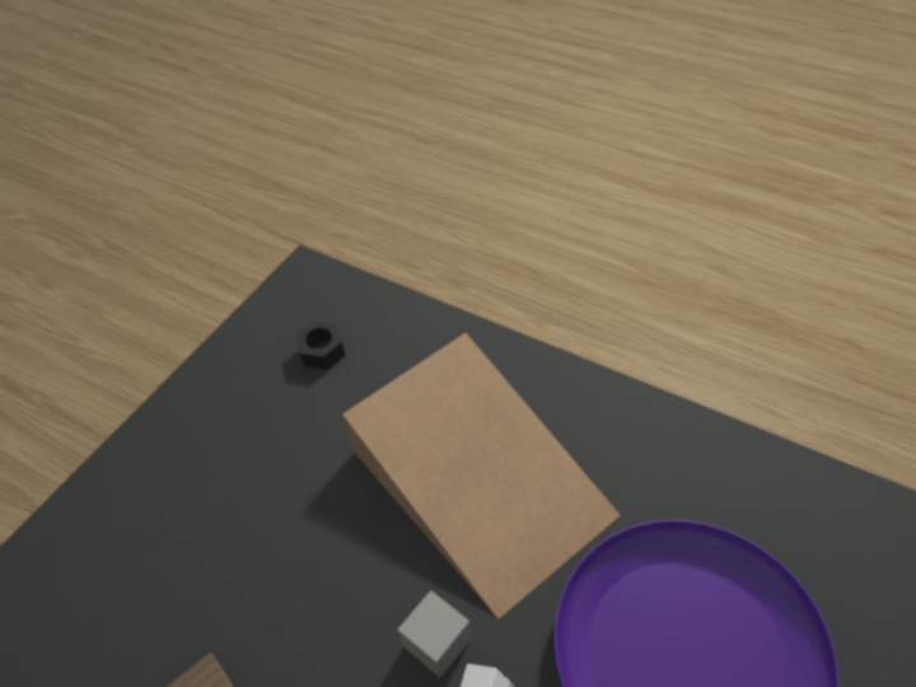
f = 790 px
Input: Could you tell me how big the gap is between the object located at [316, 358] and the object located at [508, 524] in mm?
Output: 87
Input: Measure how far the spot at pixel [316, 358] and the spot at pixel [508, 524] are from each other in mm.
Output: 230
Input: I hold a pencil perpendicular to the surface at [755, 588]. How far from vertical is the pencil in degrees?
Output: 24
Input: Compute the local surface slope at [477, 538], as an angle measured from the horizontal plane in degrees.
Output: 17
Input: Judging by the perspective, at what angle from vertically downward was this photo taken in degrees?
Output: 40
